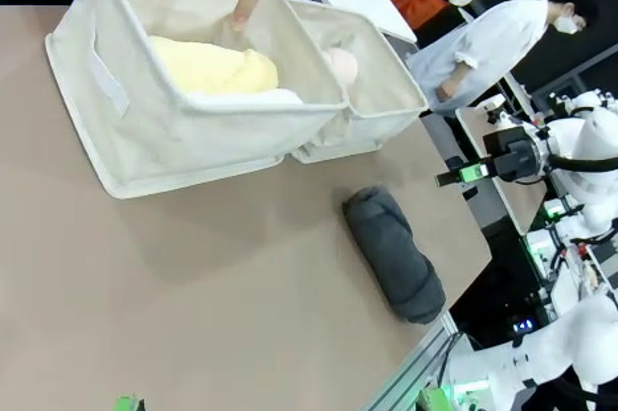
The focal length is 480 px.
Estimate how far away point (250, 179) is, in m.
0.587
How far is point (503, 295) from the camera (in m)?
2.116
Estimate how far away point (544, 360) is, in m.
0.871
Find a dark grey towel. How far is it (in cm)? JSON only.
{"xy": [405, 275], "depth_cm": 64.7}
